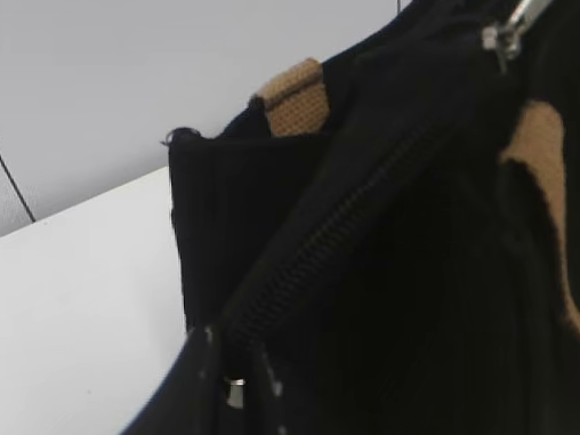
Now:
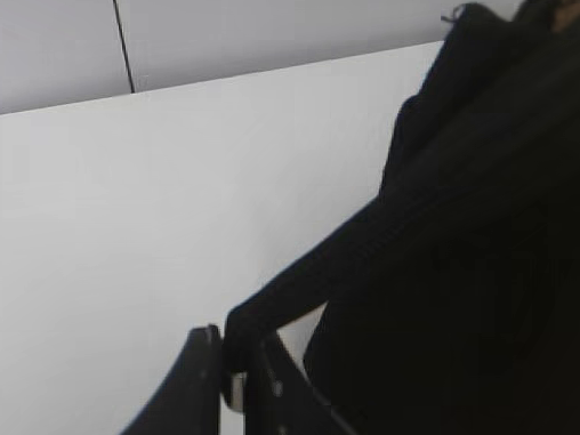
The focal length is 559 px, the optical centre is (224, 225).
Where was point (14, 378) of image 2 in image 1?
out of view
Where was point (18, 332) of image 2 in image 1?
out of view
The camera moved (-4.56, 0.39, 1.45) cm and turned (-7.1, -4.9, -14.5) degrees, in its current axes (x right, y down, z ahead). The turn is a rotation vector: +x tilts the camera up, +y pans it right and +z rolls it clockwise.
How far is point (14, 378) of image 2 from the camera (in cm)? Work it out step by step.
Same point in image 1: out of view, so can't triangulate
Depth ≈ 34.8 cm
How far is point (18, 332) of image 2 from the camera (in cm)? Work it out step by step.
Same point in image 1: out of view, so can't triangulate
Depth ≈ 37.2 cm
